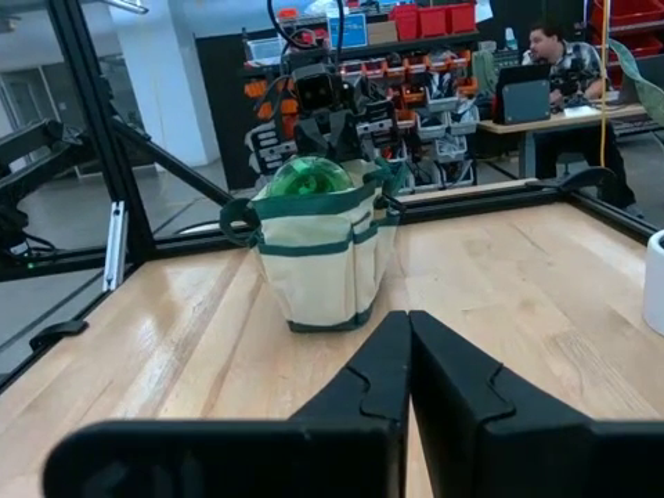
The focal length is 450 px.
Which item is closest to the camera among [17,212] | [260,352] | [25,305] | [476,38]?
[260,352]

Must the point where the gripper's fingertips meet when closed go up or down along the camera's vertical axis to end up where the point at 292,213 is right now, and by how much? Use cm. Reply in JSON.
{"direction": "up", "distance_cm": 5.2}

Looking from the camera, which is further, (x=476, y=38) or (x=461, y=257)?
(x=476, y=38)

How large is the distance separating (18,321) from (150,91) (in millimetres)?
3126

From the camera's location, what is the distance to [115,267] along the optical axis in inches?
27.73

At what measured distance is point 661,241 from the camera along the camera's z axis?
0.376 meters

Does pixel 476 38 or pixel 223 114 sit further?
pixel 223 114

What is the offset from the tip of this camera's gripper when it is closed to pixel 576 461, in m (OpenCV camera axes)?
(0.002, -0.002, -0.073)

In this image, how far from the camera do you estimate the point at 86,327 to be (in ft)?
1.886

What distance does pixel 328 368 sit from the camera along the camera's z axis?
40.7cm

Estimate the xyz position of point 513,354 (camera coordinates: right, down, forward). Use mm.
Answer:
(159, 93, 379)

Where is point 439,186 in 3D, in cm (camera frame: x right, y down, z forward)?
(57.7, -33.6, 236.0)

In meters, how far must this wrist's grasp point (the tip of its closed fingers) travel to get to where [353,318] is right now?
0.353

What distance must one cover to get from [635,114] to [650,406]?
2338 millimetres

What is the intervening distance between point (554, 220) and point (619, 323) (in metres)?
0.299

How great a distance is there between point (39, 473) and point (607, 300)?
0.519m

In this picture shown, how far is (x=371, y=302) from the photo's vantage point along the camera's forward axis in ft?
1.565

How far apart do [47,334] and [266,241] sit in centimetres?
32.6

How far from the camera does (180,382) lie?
42.7 cm

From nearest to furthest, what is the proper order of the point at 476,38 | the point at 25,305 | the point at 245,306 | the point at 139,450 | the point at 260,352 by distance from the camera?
the point at 139,450 → the point at 260,352 → the point at 245,306 → the point at 476,38 → the point at 25,305

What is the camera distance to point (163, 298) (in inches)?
24.59

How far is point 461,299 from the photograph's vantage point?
0.486 m

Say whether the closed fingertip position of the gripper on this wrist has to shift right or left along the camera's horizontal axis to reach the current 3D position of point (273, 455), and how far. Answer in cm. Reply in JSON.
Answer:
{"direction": "left", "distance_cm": 2.2}

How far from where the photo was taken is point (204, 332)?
0.514m

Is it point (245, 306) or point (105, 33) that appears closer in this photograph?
point (245, 306)

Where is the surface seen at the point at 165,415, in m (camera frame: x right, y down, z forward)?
(-0.140, 0.141, 0.385)

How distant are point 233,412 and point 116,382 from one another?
14.8cm
